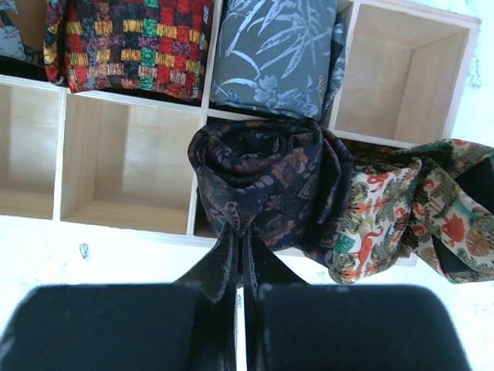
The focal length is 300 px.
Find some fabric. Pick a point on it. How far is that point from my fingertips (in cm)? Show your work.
Where the fingertips would meet: at (241, 228), depth ≈ 14.9 cm
Fabric: at (127, 44), depth ≈ 13.9 cm
Forward = object depth - fingertip depth = 13.9 - 14.9 = -1.0 cm
Right of the fingertips ≈ -5.3 cm
Down from the fingertips ≈ -8.7 cm
Total distance = sqrt(forward^2 + right^2 + down^2) = sqrt((-1.0)^2 + (-5.3)^2 + (-8.7)^2) = 10.2 cm
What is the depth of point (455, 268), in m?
0.172
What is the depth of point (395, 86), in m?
0.239
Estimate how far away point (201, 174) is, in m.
0.135
